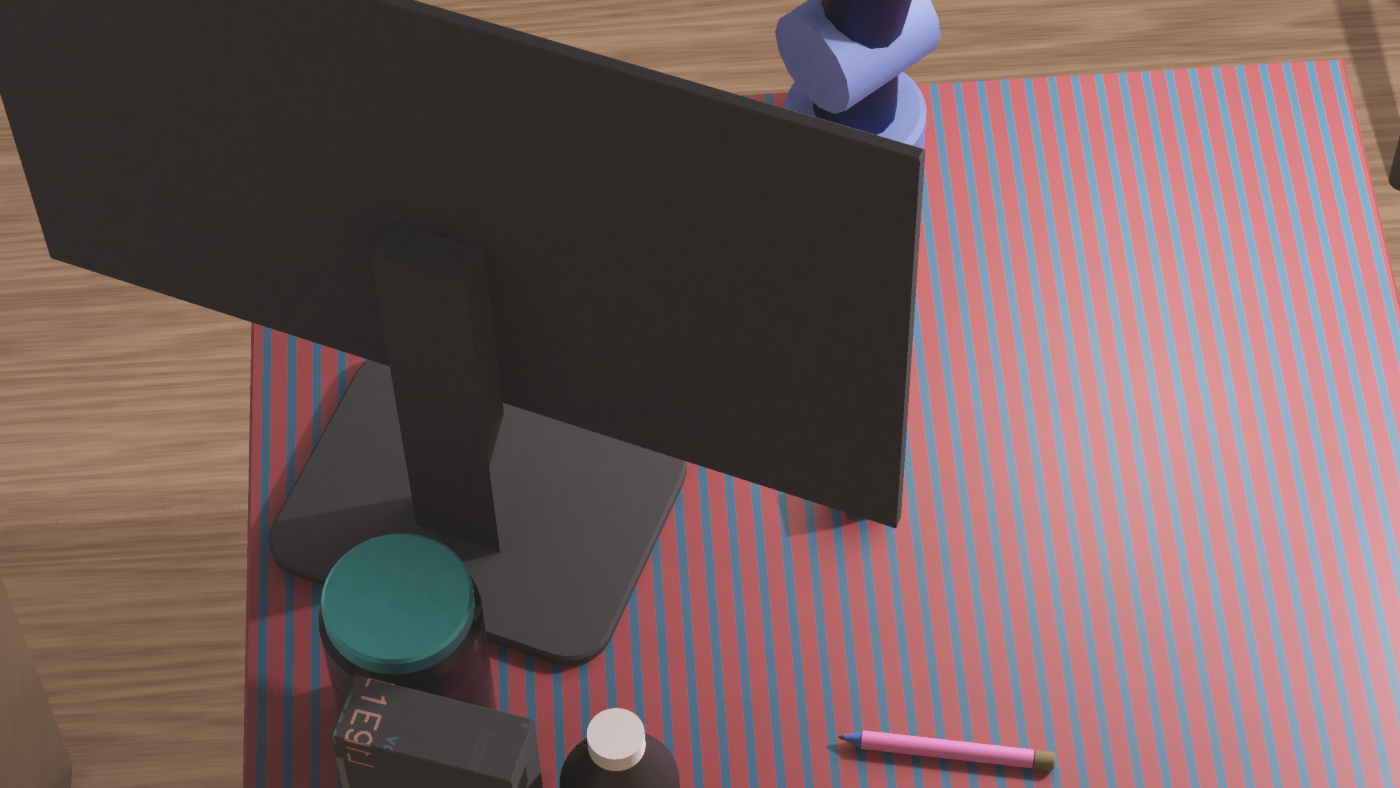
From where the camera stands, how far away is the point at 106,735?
2.863 metres

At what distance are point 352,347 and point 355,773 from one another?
27.5cm

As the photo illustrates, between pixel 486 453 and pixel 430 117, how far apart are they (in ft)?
0.866

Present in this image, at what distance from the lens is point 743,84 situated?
10.753 feet

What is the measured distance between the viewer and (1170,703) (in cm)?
186.0

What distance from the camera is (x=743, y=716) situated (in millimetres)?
1860

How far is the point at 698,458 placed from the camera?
1794 millimetres

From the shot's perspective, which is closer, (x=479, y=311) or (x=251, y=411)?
(x=479, y=311)

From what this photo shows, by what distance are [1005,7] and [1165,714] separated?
1.588 metres

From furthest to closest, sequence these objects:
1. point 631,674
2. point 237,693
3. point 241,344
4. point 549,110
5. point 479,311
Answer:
point 241,344 → point 237,693 → point 631,674 → point 479,311 → point 549,110

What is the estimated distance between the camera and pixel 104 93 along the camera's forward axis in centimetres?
172.5

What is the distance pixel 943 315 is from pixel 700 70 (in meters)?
1.310

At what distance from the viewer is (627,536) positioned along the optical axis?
191.9cm

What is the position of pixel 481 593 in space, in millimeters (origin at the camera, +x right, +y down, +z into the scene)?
(-130, 118, 1898)

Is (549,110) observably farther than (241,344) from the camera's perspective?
No

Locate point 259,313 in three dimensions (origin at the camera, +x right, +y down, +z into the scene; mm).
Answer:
(-255, -47, 1850)

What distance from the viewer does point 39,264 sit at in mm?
3162
